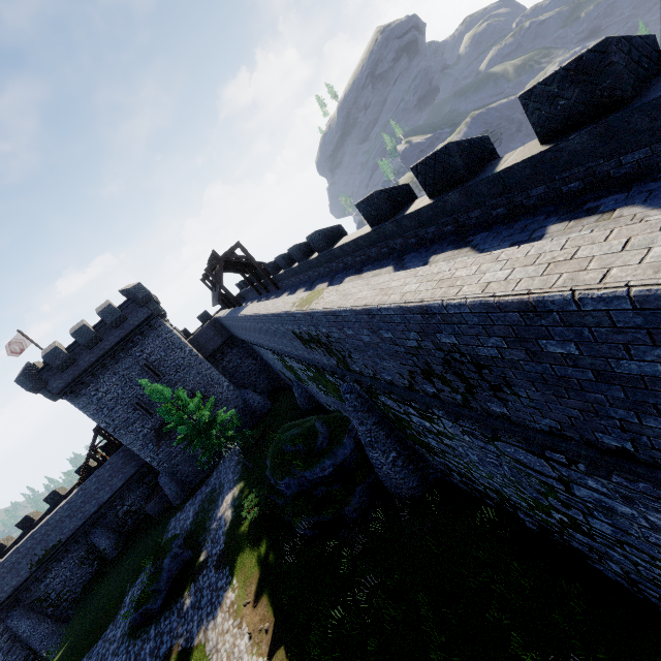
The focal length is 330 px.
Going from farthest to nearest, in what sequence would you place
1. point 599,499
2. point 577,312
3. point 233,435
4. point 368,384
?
point 233,435
point 368,384
point 599,499
point 577,312

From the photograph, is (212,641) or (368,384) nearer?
(368,384)

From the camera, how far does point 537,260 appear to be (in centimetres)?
338

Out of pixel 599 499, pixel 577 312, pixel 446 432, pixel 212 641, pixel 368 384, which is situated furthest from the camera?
pixel 212 641

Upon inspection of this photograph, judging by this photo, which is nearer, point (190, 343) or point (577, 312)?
point (577, 312)

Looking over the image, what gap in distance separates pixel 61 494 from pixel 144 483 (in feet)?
28.7

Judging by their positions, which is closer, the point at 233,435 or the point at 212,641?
the point at 212,641

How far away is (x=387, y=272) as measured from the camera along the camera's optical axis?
396 inches

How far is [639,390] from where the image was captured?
2.94m

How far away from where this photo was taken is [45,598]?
3034cm

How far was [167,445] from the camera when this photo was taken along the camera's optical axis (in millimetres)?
30797

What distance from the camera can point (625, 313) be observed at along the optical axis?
8.21 ft

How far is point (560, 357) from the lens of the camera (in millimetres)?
3332

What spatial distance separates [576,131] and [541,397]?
4.51 meters

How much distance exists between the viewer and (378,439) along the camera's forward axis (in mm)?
14039

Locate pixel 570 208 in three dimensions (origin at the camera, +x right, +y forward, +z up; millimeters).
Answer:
(4263, 5867, 2173)

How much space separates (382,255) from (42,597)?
43257 millimetres

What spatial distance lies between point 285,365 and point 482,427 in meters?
19.6

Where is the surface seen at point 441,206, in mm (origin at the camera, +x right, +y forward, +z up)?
(2777, 8266, 3113)

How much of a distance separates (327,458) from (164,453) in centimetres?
2133

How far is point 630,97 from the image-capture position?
15.8 feet

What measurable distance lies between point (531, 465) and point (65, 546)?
136 ft

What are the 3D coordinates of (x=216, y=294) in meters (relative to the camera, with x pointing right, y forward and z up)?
(-8.28, 23.98, 2.59)
